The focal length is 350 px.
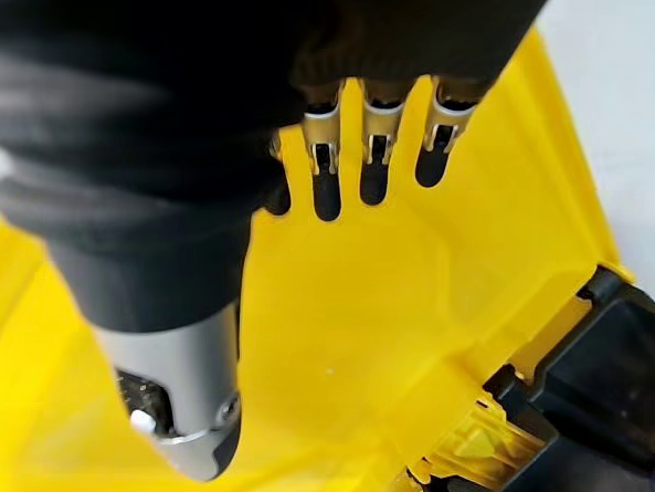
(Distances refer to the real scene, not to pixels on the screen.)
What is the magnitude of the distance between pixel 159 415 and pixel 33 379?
0.17m

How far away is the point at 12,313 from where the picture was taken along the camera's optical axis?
15.9 centimetres

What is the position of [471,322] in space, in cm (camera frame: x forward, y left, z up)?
(28.8, -11.6, -6.2)

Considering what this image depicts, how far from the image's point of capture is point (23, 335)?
0.542 feet

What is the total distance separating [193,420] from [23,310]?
153 millimetres

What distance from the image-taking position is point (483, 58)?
6.8 cm

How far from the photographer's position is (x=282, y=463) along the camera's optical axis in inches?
10.91

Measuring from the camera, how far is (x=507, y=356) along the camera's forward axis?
0.975ft

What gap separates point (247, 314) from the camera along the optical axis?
0.21m

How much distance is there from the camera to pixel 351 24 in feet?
0.18

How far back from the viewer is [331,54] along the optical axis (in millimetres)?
63

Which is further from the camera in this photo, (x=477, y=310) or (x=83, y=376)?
(x=477, y=310)

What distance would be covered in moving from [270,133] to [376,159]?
0.10 m

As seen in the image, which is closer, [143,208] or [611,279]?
[143,208]

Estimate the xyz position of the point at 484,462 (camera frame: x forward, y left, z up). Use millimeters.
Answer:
(310, -138, -192)

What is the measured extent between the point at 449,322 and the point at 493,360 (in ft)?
0.18

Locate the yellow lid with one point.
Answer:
(415,309)

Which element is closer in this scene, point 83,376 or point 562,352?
point 83,376
